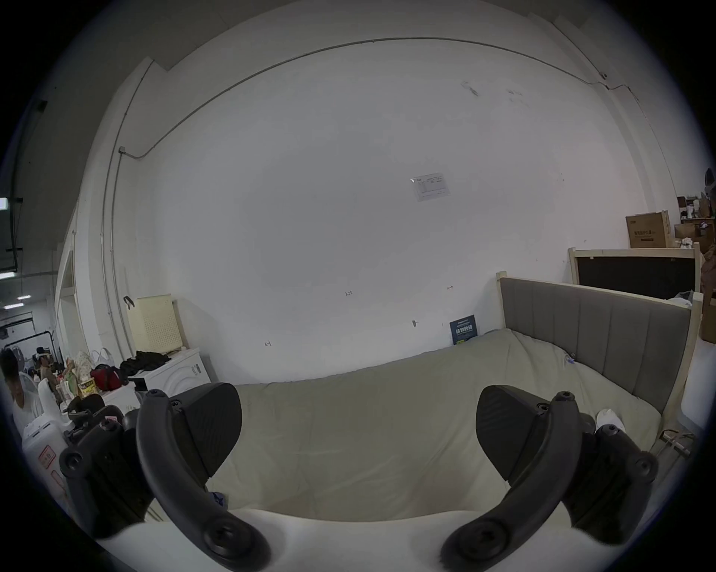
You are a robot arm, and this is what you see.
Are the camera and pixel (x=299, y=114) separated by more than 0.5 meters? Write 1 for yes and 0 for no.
1
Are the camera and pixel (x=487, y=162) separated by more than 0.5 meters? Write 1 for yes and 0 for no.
1
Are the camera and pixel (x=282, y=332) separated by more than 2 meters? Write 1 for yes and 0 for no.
0
